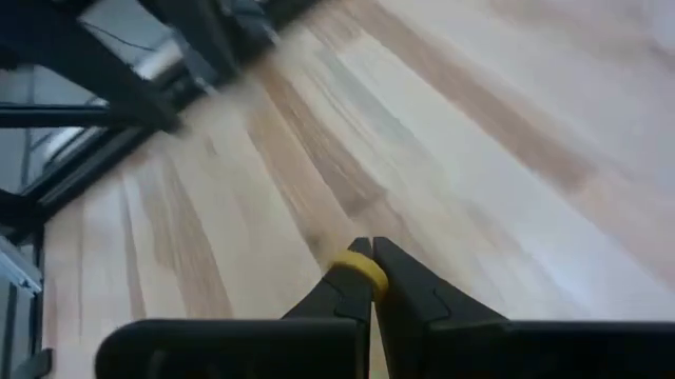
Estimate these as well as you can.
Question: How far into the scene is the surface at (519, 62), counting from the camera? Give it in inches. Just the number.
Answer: 11.5

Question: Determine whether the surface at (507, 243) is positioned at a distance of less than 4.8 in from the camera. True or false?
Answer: False.

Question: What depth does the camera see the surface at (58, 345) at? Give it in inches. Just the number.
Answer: 14.3

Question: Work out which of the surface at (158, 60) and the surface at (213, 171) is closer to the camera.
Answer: surface at (213, 171)

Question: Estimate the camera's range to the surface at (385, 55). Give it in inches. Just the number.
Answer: 14.1

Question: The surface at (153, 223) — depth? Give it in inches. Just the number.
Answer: 15.3

